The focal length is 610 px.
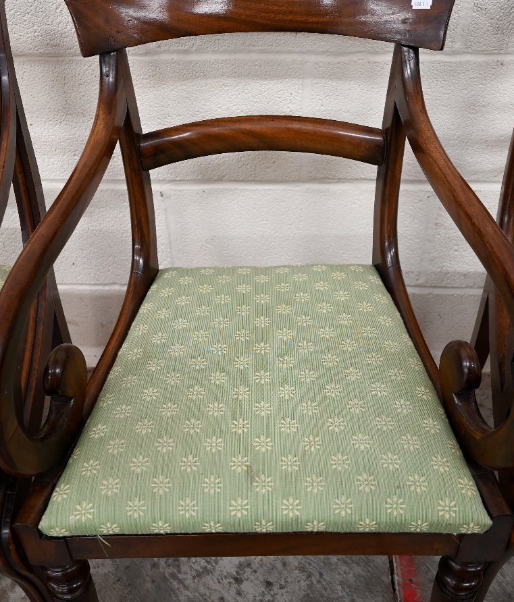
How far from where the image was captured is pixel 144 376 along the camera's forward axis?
707 millimetres

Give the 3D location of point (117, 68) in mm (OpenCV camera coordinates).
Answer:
(-176, -293, 777)

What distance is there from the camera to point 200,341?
0.75 metres

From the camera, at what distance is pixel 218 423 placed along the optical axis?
2.13 ft

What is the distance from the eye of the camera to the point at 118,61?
78 centimetres

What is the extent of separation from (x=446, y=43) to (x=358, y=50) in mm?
135

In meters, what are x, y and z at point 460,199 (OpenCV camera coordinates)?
(0.21, -0.10, 0.63)

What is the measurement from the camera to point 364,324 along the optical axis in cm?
77

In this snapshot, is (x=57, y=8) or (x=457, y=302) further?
(x=457, y=302)

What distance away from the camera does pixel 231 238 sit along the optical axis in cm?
116

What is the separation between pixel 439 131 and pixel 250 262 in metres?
0.42

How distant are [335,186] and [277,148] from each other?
27 centimetres

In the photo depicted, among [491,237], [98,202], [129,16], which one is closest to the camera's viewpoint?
[491,237]

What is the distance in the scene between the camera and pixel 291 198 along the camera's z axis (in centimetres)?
110

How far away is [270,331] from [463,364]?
0.81ft

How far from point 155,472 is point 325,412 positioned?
0.63 feet

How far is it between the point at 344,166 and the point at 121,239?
0.45 m

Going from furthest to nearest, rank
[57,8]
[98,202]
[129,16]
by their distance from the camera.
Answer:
1. [98,202]
2. [57,8]
3. [129,16]

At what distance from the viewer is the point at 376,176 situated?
3.20ft

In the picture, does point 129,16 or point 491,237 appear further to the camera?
point 129,16

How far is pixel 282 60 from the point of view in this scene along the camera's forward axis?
0.96 metres

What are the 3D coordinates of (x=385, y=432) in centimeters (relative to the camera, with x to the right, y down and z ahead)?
(14, 14, 63)

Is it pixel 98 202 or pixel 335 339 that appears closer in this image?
pixel 335 339
